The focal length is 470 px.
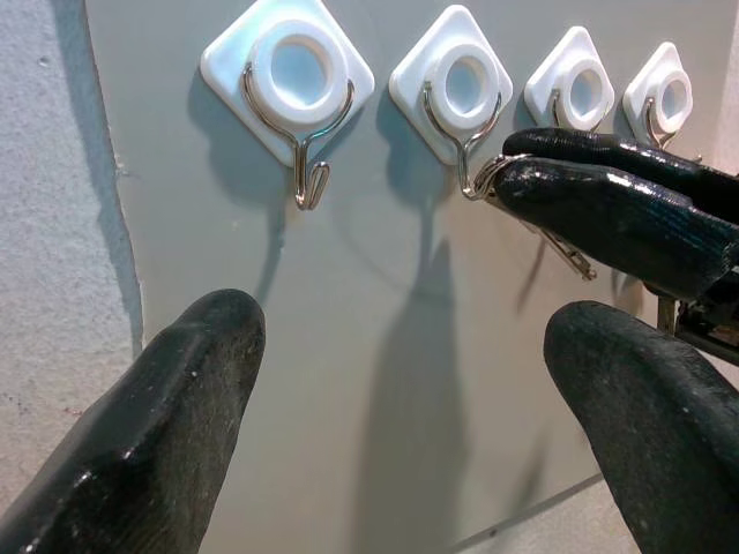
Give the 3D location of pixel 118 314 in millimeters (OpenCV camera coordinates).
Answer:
(-72, 10, 133)

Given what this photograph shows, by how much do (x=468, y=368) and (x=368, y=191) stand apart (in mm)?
86

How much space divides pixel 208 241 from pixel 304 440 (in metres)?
0.076

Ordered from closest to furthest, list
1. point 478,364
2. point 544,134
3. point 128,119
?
point 128,119 < point 544,134 < point 478,364

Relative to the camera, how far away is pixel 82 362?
133 mm

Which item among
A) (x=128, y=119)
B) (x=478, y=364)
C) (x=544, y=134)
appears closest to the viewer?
(x=128, y=119)

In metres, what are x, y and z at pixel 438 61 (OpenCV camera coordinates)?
(0.020, -0.069, 0.148)

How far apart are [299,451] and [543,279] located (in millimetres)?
121

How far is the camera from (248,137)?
0.436ft

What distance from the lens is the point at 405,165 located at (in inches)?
6.22

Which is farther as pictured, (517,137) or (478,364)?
(478,364)

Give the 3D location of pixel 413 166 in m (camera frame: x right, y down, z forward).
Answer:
(0.014, -0.038, 0.160)

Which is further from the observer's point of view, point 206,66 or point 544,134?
point 544,134

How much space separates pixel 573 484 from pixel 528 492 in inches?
1.33

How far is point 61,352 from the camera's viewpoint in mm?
130

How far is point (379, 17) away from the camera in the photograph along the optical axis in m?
0.140

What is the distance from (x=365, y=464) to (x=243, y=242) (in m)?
0.096

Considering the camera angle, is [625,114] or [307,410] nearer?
[307,410]

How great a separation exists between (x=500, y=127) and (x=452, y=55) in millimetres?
35

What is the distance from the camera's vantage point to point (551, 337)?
0.099 meters

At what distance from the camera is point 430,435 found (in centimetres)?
19.0

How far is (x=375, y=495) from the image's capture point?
183 millimetres

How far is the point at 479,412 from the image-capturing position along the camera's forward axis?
0.200m
